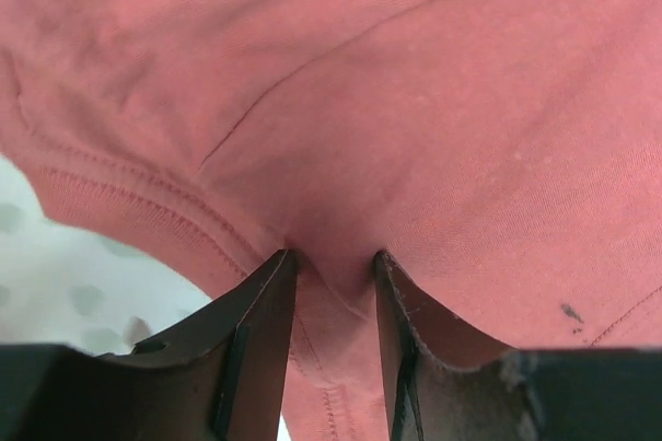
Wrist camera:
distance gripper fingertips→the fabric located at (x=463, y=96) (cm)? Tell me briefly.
6.8 cm.
